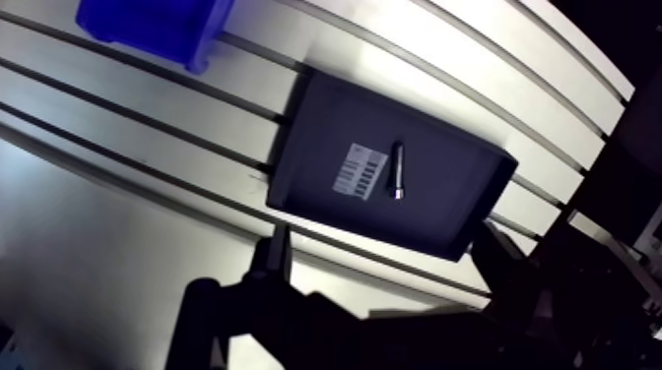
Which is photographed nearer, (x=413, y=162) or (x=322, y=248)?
(x=413, y=162)

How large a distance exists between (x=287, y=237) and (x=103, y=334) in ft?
1.501

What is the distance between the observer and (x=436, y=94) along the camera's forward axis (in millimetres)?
323

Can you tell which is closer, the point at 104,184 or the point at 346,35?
the point at 346,35

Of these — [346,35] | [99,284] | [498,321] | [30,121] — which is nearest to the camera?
[498,321]

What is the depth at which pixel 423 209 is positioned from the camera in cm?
37.1

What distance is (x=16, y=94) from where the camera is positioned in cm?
30.2

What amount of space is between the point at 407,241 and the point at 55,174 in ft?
1.256

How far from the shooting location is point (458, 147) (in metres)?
0.341

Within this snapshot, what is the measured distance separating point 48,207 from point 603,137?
654mm

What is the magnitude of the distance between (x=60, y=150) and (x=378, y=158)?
1.090 feet

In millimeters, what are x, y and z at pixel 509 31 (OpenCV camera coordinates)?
(177, -144, 293)

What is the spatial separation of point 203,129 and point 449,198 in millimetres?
249

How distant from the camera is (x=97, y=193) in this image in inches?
13.74

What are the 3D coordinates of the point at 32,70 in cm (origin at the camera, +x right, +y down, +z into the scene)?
(-29.8, -12.4, 29.8)

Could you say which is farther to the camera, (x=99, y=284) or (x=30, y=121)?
(x=99, y=284)

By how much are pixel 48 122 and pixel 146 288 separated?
22.3 centimetres

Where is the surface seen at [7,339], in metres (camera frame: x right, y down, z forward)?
(-0.530, 0.259, 0.446)

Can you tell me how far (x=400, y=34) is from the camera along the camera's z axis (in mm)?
297

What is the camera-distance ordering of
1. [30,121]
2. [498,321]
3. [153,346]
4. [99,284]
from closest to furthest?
[498,321] < [30,121] < [99,284] < [153,346]

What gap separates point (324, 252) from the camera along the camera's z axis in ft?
1.319

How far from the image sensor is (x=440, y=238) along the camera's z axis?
0.390 metres

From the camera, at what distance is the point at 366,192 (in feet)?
1.182
